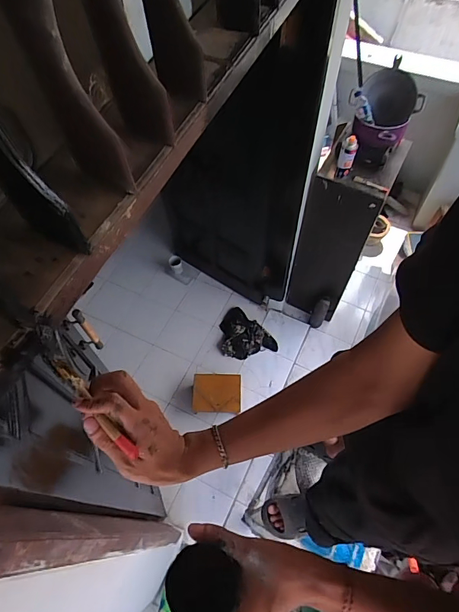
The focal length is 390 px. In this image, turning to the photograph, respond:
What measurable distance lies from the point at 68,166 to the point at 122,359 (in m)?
2.013

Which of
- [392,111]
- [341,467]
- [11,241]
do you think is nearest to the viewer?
[11,241]

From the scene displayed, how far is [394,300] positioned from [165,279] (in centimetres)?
147.3

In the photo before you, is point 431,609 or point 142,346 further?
point 142,346

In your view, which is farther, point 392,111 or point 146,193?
point 392,111

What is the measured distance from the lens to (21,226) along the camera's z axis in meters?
0.464

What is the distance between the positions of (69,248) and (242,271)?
1.985 m

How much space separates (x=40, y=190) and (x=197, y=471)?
1.088 feet

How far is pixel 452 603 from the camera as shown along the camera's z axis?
351 mm

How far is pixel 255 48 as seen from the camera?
2.076 ft

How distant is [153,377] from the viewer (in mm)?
2370

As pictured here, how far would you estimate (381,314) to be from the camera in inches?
88.42

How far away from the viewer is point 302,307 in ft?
8.025

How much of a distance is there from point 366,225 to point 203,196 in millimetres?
883

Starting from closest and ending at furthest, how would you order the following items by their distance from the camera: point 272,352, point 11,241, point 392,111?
point 11,241, point 392,111, point 272,352

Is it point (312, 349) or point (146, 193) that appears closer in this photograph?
point (146, 193)

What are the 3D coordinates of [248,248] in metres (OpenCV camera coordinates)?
(0.108, -0.330, 2.256)

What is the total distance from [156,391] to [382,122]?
178.7 centimetres

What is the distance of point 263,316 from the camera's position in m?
2.536

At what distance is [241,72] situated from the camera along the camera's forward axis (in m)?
0.639

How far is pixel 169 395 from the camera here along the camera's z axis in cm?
232.6

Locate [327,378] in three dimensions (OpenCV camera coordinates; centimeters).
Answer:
(10.5, 7.7, 42.0)

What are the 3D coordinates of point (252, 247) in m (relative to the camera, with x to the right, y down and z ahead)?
(0.135, -0.336, 2.249)
